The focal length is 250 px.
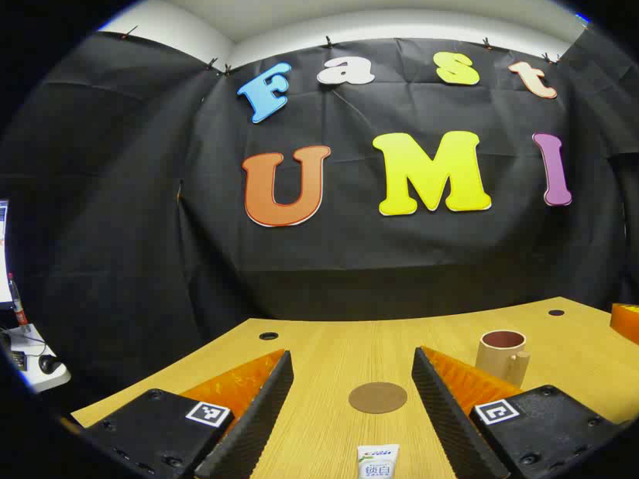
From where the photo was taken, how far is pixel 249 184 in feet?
2.487

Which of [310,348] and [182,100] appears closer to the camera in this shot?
[310,348]

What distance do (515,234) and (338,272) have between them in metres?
0.563

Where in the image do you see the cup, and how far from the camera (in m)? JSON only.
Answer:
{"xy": [503, 357], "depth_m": 0.223}

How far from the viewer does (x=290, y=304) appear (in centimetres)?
71.6

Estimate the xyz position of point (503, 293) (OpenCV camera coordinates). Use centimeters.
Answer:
(55.4, 18.5, 58.7)

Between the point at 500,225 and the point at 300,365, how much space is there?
2.274 feet

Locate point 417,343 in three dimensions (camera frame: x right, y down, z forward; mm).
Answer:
(208, 262, 469)

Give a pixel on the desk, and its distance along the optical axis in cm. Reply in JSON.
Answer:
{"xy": [328, 347], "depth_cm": 50.3}

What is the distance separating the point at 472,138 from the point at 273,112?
2.278ft

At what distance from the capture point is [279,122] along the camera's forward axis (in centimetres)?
77.5

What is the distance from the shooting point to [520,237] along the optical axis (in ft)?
1.891

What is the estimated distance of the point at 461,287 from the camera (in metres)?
0.616

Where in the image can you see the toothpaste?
(376,470)

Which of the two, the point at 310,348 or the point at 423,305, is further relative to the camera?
the point at 423,305

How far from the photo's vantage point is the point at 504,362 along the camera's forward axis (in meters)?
0.220

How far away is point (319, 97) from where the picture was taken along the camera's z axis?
765 mm

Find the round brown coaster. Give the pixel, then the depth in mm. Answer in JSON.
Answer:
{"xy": [376, 398], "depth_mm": 295}

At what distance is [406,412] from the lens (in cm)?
24.9

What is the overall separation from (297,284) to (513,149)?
0.861m

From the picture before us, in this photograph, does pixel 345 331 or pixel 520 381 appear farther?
pixel 345 331
